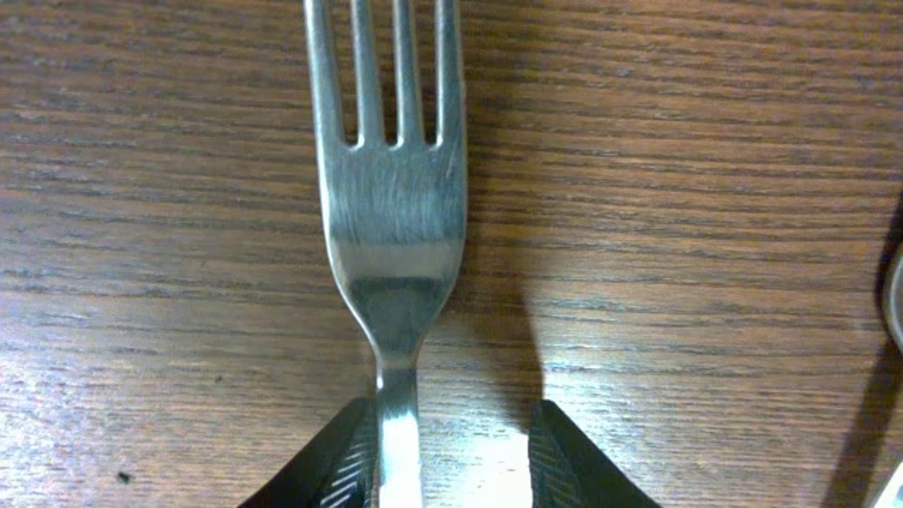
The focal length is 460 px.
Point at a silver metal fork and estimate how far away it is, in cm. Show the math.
Pixel: (392, 185)
Opposite edges: (329, 255), (462, 246)
Span in pixels = √((462 - 329)² + (255 - 246)²) = 133 px
Actual span ≈ 2.4 cm
Distance = focal length · actual span / span in pixels = 460 · 2.4 / 133 = 8.3 cm
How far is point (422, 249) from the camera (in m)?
0.083
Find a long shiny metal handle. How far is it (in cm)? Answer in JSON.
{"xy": [397, 378], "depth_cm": 9.1}
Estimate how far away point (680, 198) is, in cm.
8.7
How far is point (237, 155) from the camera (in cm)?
8.2
